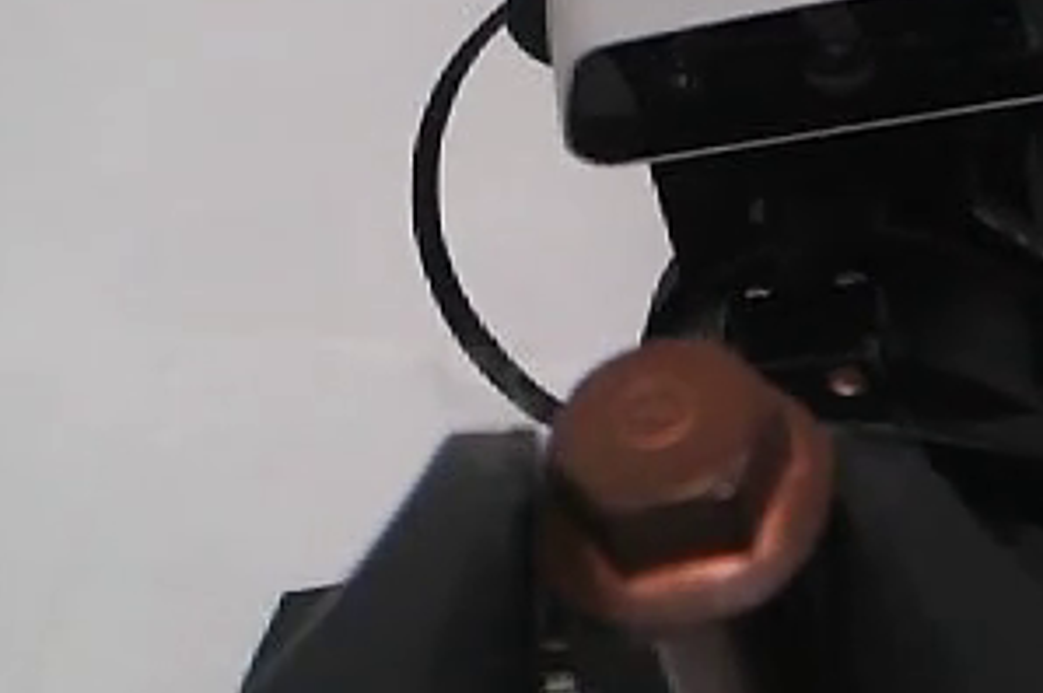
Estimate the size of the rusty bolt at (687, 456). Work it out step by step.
Actual size ≈ 1.7 cm
Endpoints: (687, 341), (687, 624)
Size in the image = 624 - 341 = 283 px
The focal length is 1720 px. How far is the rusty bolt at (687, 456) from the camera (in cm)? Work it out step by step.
Depth = focal length * actual size / size in the image = 1720 * 1.7 / 283 = 10.3 cm
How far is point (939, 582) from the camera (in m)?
0.093
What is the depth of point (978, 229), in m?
0.245
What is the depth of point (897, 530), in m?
0.099
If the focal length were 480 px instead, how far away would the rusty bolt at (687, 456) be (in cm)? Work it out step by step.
Depth = focal length * actual size / size in the image = 480 * 1.7 / 283 = 2.9 cm
